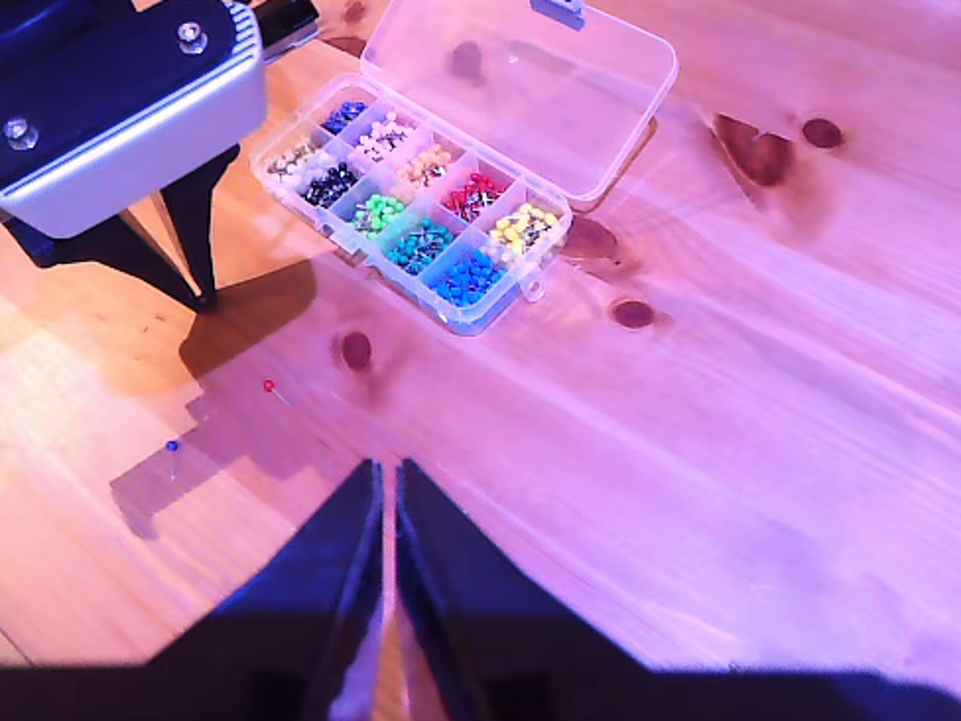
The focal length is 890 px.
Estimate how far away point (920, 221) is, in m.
0.320
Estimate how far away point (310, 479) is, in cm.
31.1
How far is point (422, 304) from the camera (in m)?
0.335
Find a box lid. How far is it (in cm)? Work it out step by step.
Location: (499, 50)
Endpoints: (394, 0), (646, 137)
Size in the image = √((646 − 394)² + (137 − 0)²) = 287 px
True size ≈ 12.4 cm
Depth = focal length × true size ÷ size in the image = 890 × 12.4 ÷ 287 = 38.5 cm
